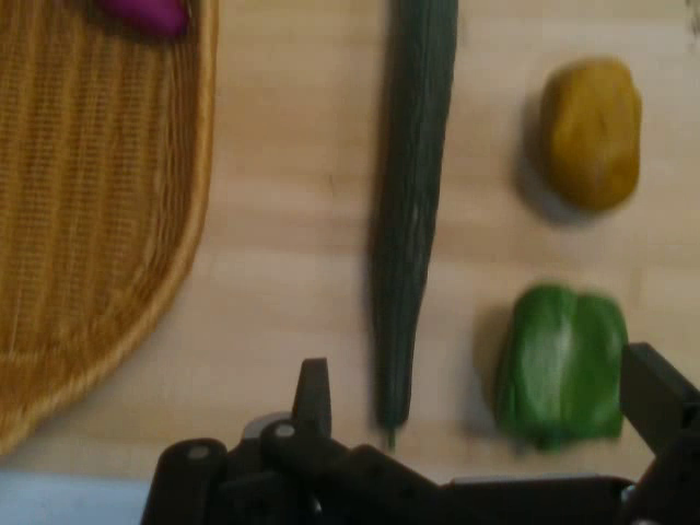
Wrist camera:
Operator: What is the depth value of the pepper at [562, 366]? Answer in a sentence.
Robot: From where the picture was taken, the pepper at [562, 366] is about 35.9 cm away.
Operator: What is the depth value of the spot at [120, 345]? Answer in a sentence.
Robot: From where the picture was taken, the spot at [120, 345] is about 35.8 cm away.
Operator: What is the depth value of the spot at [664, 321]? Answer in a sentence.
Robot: From where the picture was taken, the spot at [664, 321] is about 40.6 cm away.
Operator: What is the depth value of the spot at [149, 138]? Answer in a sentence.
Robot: From where the picture was taken, the spot at [149, 138] is about 42.8 cm away.
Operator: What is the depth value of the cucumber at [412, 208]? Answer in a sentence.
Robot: From where the picture was taken, the cucumber at [412, 208] is about 39.5 cm away.
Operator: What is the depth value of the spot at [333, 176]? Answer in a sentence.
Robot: From where the picture was taken, the spot at [333, 176] is about 42.8 cm away.
